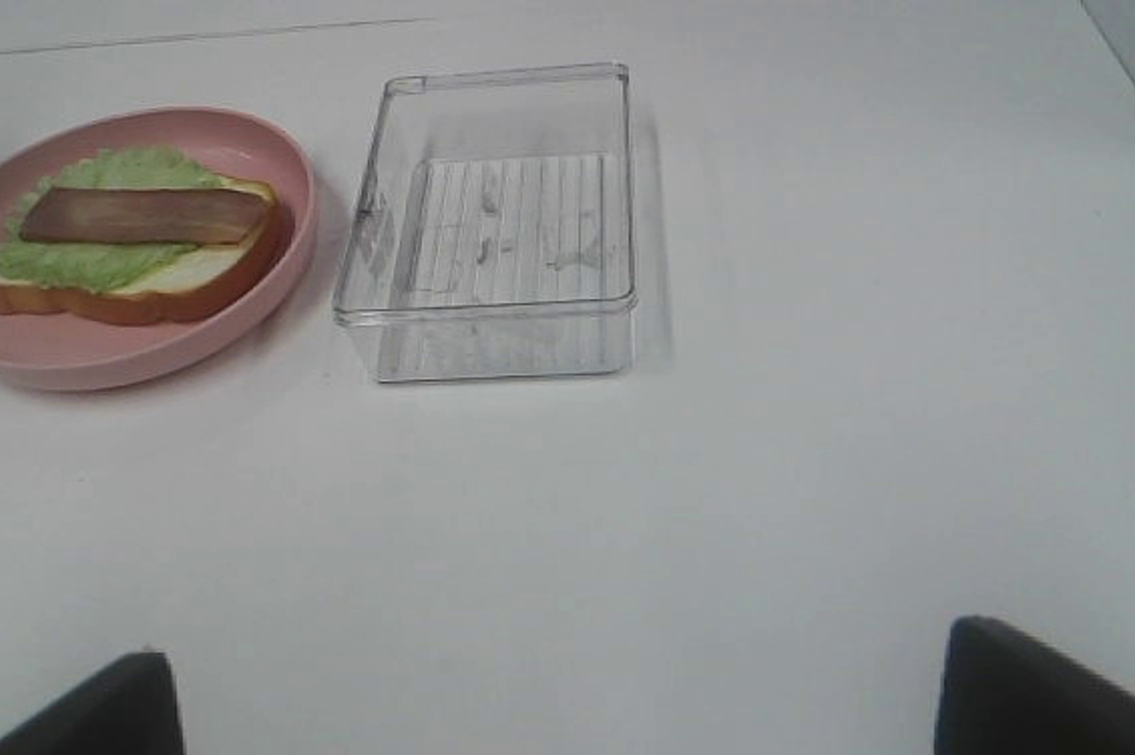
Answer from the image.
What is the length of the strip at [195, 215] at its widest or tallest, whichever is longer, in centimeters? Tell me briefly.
The estimated length of the strip at [195, 215] is 12.1cm.
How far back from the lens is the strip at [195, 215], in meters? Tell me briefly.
The strip at [195, 215] has a depth from the camera of 0.509m.
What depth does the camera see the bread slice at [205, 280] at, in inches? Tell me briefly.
From where the picture was taken, the bread slice at [205, 280] is about 19.2in away.
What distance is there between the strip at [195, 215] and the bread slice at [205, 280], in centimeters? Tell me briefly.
The distance separating the strip at [195, 215] and the bread slice at [205, 280] is roughly 4.4cm.
